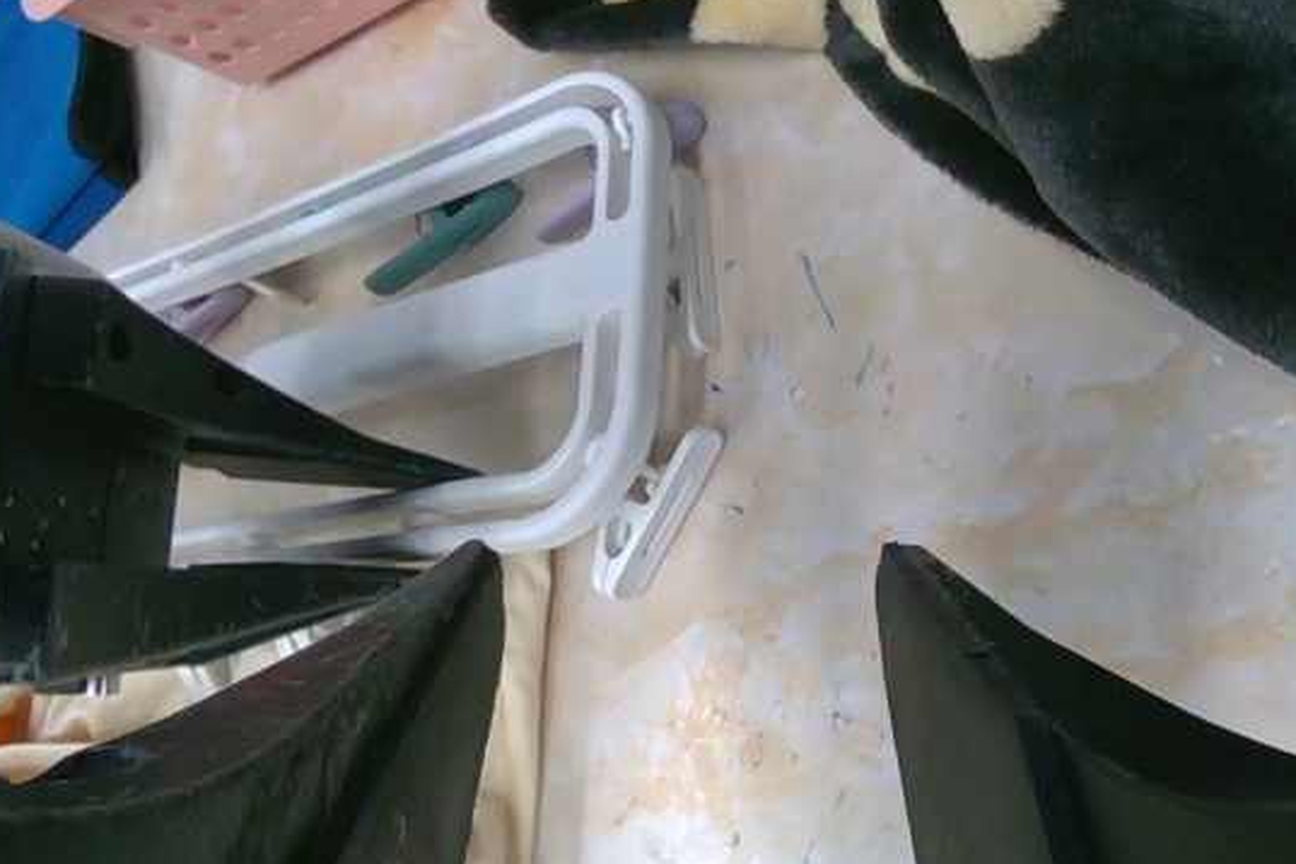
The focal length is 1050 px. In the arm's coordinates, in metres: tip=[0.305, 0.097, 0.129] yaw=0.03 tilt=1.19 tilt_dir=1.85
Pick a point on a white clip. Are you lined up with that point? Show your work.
White clip: at (635, 536)
Going straight down, the gripper lands at: (960, 610)
Error right in the picture ≈ -0.086 m
Error up in the picture ≈ 0.023 m
Picture right, in the arm's axes = (cos(yaw), sin(yaw)) = (cos(0.03), sin(0.03)) = (1.000, 0.030)
Picture up, in the arm's axes = (-sin(yaw), cos(yaw)) = (-0.030, 1.000)
Move = error right × picture right + error up × picture up = -0.086 × (1.000, 0.030) + 0.023 × (-0.030, 1.000) = (-0.087, 0.020) m
Goal = tip + move = (0.305, 0.097) + (-0.087, 0.020) = (0.218, 0.117) m
Distance to move = √((-0.087)² + 0.020²) = 0.089 m
Lined up (within 0.02 m)? 0.089 ≥ 0.02, so no
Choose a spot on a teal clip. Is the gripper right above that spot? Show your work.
Teal clip: at (471, 216)
Going straight down, the gripper lands at: (960, 610)
Error right in the picture ≈ -0.149 m
Error up in the picture ≈ 0.130 m
Picture right, in the arm's axes = (cos(yaw), sin(yaw)) = (cos(0.03), sin(0.03)) = (1.000, 0.030)
Picture up, in the arm's axes = (-sin(yaw), cos(yaw)) = (-0.030, 1.000)
Move = error right × picture right + error up × picture up = -0.149 × (1.000, 0.030) + 0.130 × (-0.030, 1.000) = (-0.153, 0.126) m
Goal = tip + move = (0.305, 0.097) + (-0.153, 0.126) = (0.152, 0.223) m
Distance to move = √((-0.153)² + 0.126²) = 0.198 m
Lined up (within 0.02 m)? 0.198 ≥ 0.02, so no
